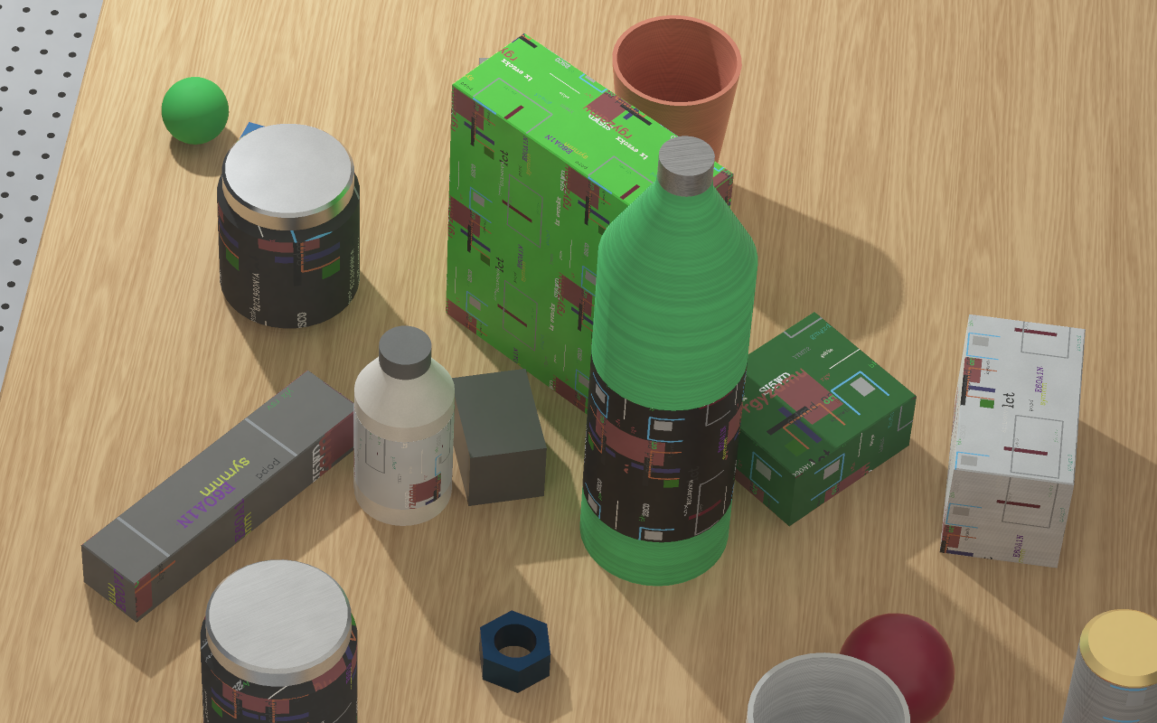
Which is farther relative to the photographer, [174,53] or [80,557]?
[174,53]

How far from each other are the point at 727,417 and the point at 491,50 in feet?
1.545

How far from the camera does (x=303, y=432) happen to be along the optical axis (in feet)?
7.966

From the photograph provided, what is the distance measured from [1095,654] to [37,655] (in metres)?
0.601

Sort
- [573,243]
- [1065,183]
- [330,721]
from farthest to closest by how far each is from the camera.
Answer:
1. [1065,183]
2. [573,243]
3. [330,721]

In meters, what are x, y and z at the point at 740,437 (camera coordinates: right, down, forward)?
(0.096, 0.045, 2.434)

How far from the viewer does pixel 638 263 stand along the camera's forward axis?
223.2cm

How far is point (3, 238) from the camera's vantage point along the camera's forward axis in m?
3.491

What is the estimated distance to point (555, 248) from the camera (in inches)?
95.12

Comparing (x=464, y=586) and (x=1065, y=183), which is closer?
(x=464, y=586)

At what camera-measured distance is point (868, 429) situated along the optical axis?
243.6cm

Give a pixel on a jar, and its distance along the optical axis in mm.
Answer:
(288, 226), 2460 mm

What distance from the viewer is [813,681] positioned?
229.6cm

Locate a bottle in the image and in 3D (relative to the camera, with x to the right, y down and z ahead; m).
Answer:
(403, 431), at (-0.100, 0.040, 2.366)

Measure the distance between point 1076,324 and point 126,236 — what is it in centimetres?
59.3

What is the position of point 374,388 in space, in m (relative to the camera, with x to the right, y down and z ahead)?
(-0.117, 0.015, 2.365)

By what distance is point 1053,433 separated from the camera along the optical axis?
239.7cm

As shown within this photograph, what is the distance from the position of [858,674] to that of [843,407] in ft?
0.710

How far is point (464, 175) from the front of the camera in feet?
8.014
